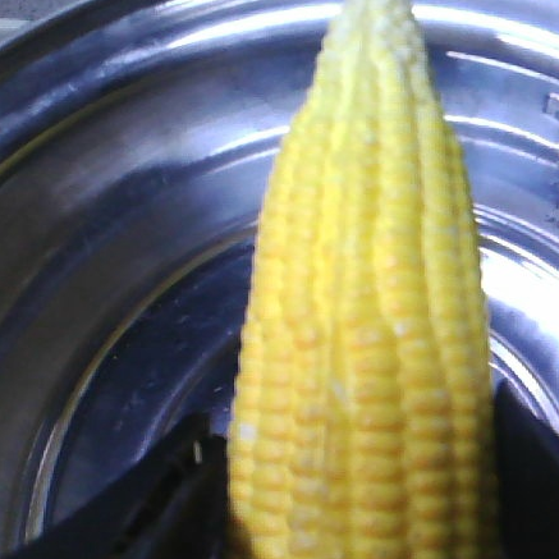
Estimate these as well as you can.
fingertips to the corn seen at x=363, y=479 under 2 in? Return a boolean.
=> True
